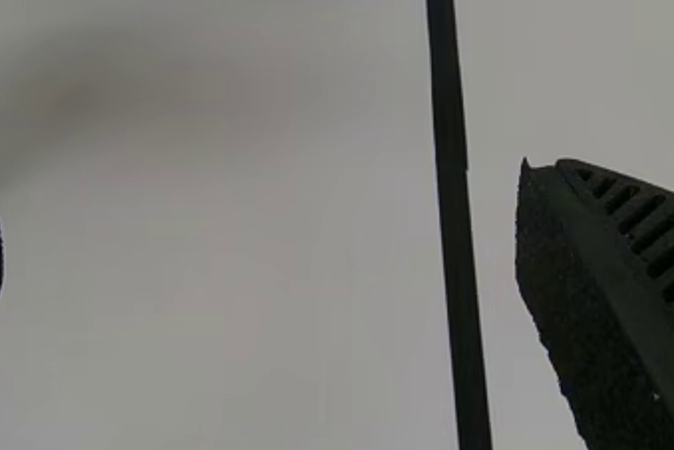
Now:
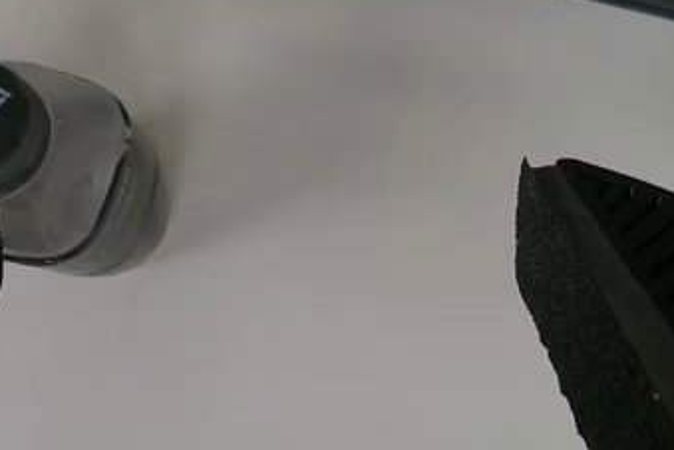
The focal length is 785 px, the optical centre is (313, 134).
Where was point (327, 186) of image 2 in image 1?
[79, 130]
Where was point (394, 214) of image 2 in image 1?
[136, 136]
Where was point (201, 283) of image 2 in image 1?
out of view
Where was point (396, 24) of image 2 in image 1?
[112, 5]
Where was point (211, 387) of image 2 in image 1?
[12, 303]
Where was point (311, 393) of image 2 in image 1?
[95, 284]
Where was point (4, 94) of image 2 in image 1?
out of view
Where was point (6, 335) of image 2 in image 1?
out of view
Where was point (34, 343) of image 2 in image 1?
out of view
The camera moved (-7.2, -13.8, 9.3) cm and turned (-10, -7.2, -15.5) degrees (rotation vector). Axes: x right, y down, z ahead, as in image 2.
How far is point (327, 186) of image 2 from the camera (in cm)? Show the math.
Same point in image 1: (79, 130)
Lens distortion: small
Without the rotation = (79, 130) rotated by (10, 7.2, 15.5) degrees = (206, -54)
Parallax in y = -54 - 186 = -240 px
Pixels from centre = -54 - 134 = -188 px
Depth = (focal length · move down - pixels from centre · move ahead) / parallax = (785 · (-13.8) - (-188) · 9.3) / (-240) = (-10833 - (-1748.4)) / (-240) = -9084.6 / (-240) = 37.9 cm
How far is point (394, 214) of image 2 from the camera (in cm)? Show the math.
Same point in image 1: (136, 136)
Lens distortion: small
Without the rotation = (136, 136) rotated by (10, 7.2, 15.5) degrees = (258, -34)
Parallax in y = -34 - 214 = -248 px
Pixels from centre = -34 - 134 = -168 px
Depth = (focal length · move down - pixels from centre · move ahead) / parallax = (785 · (-13.8) - (-168) · 9.3) / (-248) = (-10833 - (-1562.4)) / (-248) = -9270.6 / (-248) = 37.4 cm
